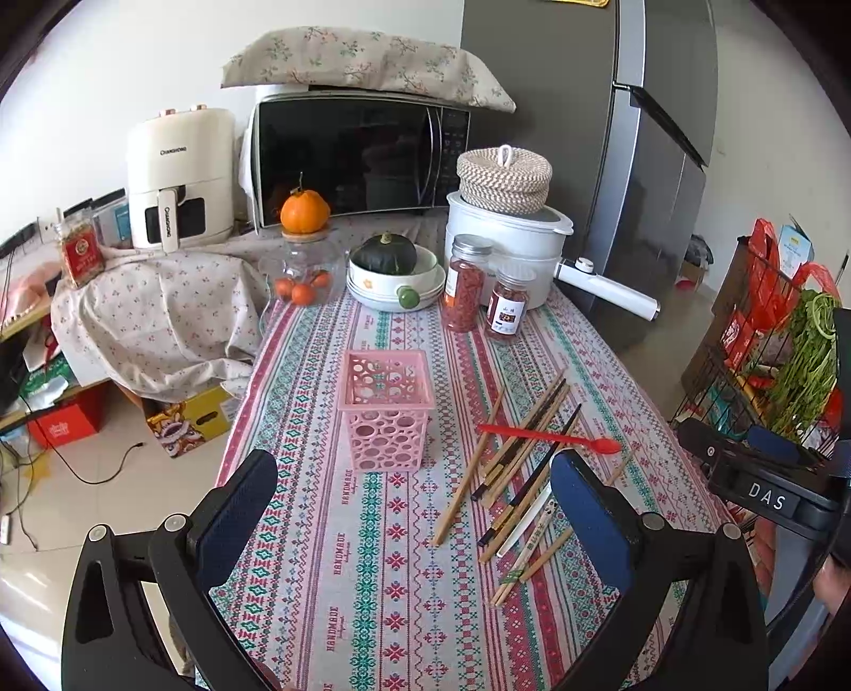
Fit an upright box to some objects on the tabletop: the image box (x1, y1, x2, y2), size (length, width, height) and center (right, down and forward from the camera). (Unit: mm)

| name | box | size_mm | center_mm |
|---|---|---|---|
| pink plastic basket | [338, 350, 436, 471] | [78, 77, 98] | [-38, 66, 306] |

